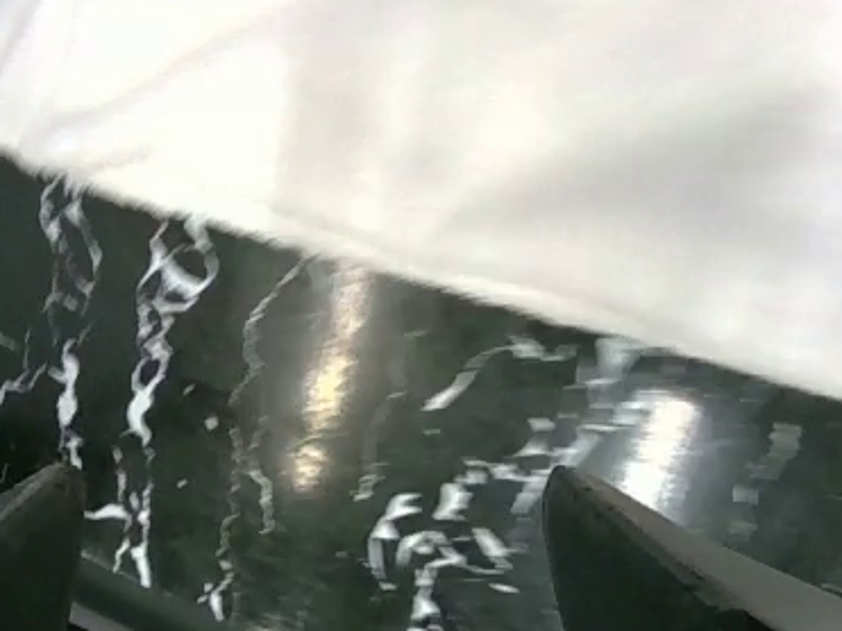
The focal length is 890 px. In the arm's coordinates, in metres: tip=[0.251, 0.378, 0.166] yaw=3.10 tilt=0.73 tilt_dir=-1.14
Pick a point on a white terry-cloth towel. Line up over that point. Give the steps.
White terry-cloth towel: at (684, 87)
Going straight down, the gripper lands at: (496, 332)
Gap right in the image: about 0.051 m
Gap up in the image: about 0.071 m
Image right, in the arm's axes = (cos(yaw), sin(yaw)) = (cos(3.10), sin(3.10)) = (-0.999, 0.042)
Image up, in the arm's axes = (-sin(yaw), cos(yaw)) = (-0.042, -0.999)
Move = gap right * image right + gap up * image up = 0.051 * (-0.999, 0.042) + 0.071 * (-0.042, -0.999) = (-0.054, -0.069) m
Goal = tip + move = (0.251, 0.378) + (-0.054, -0.069) = (0.197, 0.309) m
Distance to move = sqrt((-0.054)^2 + (-0.069)^2) = 0.088 m
Already lined up (within 0.02 m)? 0.088 >= 0.02, so no
